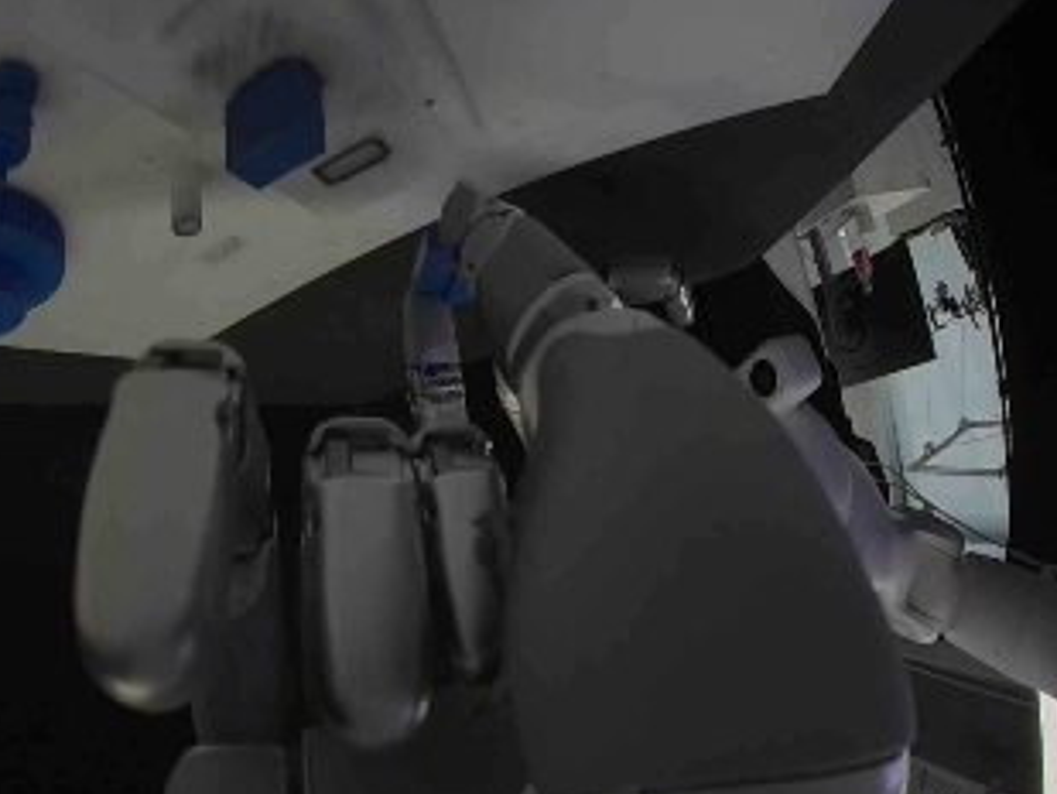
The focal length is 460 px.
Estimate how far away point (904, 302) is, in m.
1.224
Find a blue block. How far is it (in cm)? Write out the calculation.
Position in the image: (275, 121)
Edges: (275, 63), (275, 179)
Size in pixels = 179 - 63 = 116 px
True size ≈ 2.3 cm
Depth = focal length · true size / size in pixels = 460 · 2.3 / 116 = 9.1 cm
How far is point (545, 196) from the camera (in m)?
0.223
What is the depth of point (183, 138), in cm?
9.7
